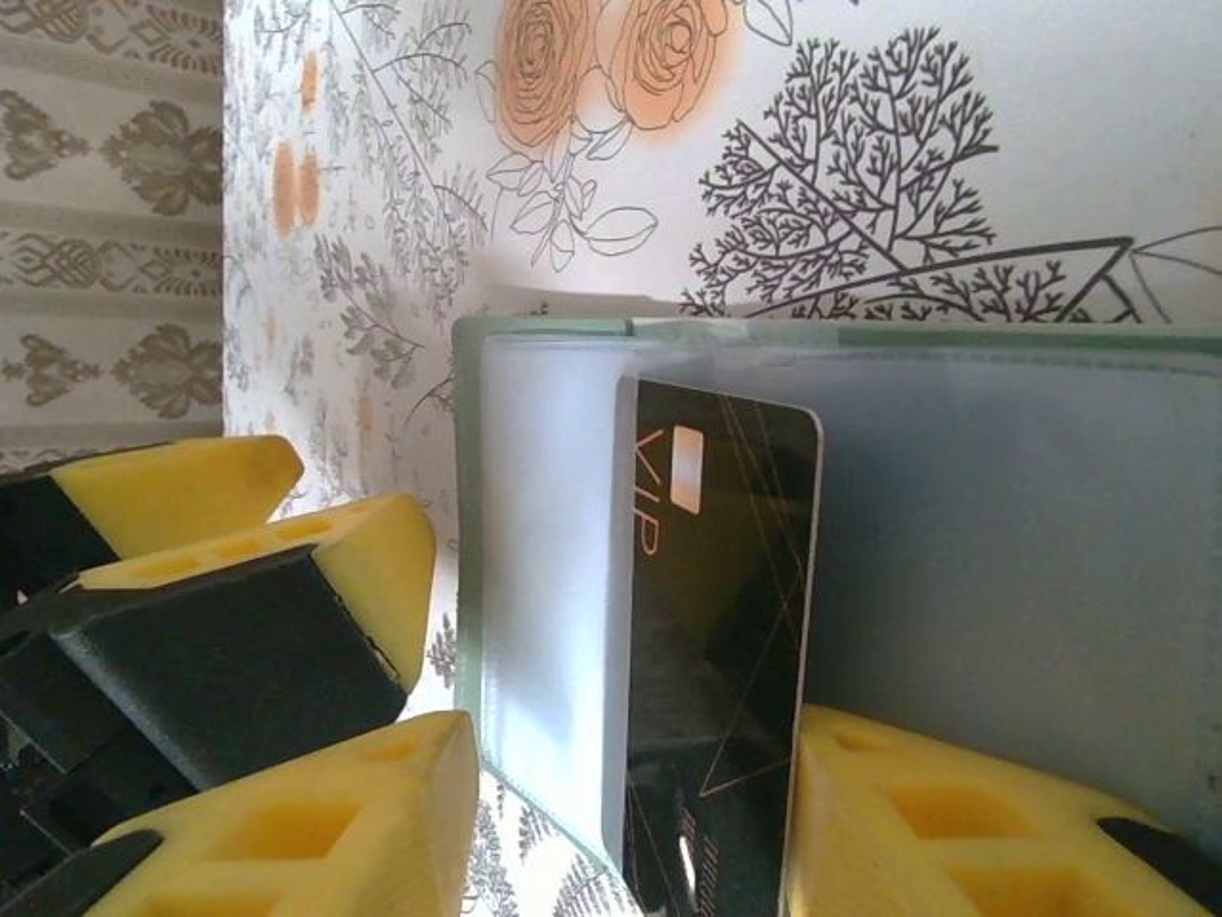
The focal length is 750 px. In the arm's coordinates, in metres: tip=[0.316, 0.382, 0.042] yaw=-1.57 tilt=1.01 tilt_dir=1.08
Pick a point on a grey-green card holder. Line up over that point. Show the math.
Grey-green card holder: pixel (1032, 516)
Going straight down, the gripper lands at: (698, 719)
Error right in the image ≈ 0.038 m
Error up in the image ≈ 0.029 m
Image right, in the arm's axes = (cos(yaw), sin(yaw)) = (cos(-1.57), sin(-1.57)) = (0.001, -1.000)
Image up, in the arm's axes = (-sin(yaw), cos(yaw)) = (1.000, 0.001)
Move = error right × image right + error up × image up = 0.038 × (0.001, -1.000) + 0.029 × (1.000, 0.001) = (0.029, -0.038) m
Target = tip + move = (0.316, 0.382) + (0.029, -0.038) = (0.345, 0.344) m
Length of the move = √(0.029² + (-0.038)²) = 0.048 m
Lined up to begin with (within 0.02 m)? 0.048 ≥ 0.02, so no
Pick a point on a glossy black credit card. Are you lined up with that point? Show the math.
Glossy black credit card: pixel (718, 612)
Going straight down, the gripper lands at: (698, 719)
Error right in the image ≈ 0.005 m
Error up in the image ≈ 0.015 m
Image right, in the arm's axes = (cos(yaw), sin(yaw)) = (cos(-1.57), sin(-1.57)) = (0.001, -1.000)
Image up, in the arm's axes = (-sin(yaw), cos(yaw)) = (1.000, 0.001)
Move = error right × image right + error up × image up = 0.005 × (0.001, -1.000) + 0.015 × (1.000, 0.001) = (0.015, -0.005) m
Target = tip + move = (0.316, 0.382) + (0.015, -0.005) = (0.331, 0.377) m
Length of the move = √(0.015² + (-0.005)²) = 0.016 m
Lined up (within 0.02 m)? 0.016 < 0.02, so yes
